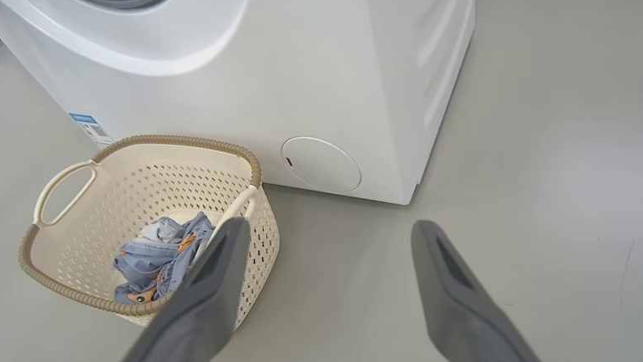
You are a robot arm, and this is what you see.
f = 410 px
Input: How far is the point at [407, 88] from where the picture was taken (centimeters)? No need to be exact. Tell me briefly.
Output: It's 42 cm away.
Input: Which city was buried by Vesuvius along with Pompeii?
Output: Herculaneum was also buried by the eruption of Vesuvius in AD 79.
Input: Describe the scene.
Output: A cream basket with a brown rim holds some blue denim clothing on a smooth grey floor. Behind it stands a white front-loading laundry machine with a round cover near its base. Two dark gripper fingers reach in from the bottom of the view.
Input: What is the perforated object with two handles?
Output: A laundry basket
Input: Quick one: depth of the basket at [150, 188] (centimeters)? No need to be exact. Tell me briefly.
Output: That's 61 cm.
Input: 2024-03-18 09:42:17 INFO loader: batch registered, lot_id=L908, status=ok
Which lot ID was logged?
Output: The logged lot ID is L908.
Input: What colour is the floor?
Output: Grey
